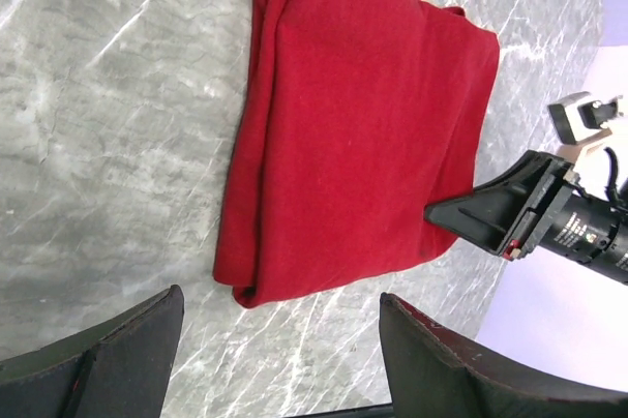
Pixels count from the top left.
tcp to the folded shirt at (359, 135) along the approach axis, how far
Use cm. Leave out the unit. 15.7
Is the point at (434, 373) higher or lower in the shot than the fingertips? lower
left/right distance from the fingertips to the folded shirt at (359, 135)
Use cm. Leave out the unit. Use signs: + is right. 4.8
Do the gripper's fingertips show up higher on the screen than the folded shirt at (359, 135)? no
